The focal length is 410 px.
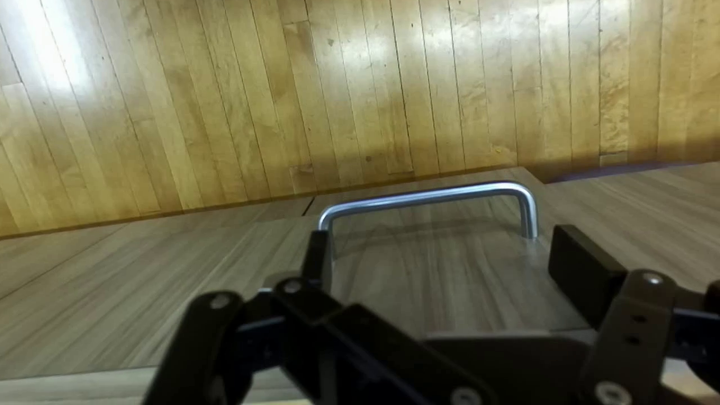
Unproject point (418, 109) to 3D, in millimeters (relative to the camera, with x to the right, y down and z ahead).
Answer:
(120, -192, 897)

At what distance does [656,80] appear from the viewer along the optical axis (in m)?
0.842

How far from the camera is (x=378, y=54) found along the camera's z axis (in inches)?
34.23

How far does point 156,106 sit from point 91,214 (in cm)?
34.7

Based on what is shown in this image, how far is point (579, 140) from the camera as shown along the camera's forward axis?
2.916ft

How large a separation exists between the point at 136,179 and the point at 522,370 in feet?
3.620

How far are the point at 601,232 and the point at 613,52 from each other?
2.654ft

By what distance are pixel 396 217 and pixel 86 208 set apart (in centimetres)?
107.0

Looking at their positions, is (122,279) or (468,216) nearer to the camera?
(468,216)

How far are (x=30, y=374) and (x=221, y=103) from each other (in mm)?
841

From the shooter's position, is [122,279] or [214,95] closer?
[122,279]

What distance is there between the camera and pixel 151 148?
982mm

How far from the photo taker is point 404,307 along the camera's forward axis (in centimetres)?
16.5

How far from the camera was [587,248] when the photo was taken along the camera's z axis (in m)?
0.138

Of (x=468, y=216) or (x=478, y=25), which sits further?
(x=478, y=25)

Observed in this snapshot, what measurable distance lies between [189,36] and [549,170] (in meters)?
0.845

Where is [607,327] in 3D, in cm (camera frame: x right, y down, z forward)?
(5.1, 2.7, 8.7)

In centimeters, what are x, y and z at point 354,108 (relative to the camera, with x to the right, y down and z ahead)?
(-2.2, -19.7, 90.9)

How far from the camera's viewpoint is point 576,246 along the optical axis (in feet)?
0.465

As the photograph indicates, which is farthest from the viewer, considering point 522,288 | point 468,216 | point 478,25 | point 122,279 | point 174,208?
point 174,208

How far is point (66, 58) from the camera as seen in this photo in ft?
3.068

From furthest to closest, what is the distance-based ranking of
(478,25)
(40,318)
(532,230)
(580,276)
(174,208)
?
1. (174,208)
2. (478,25)
3. (40,318)
4. (532,230)
5. (580,276)

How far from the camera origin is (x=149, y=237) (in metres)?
0.808
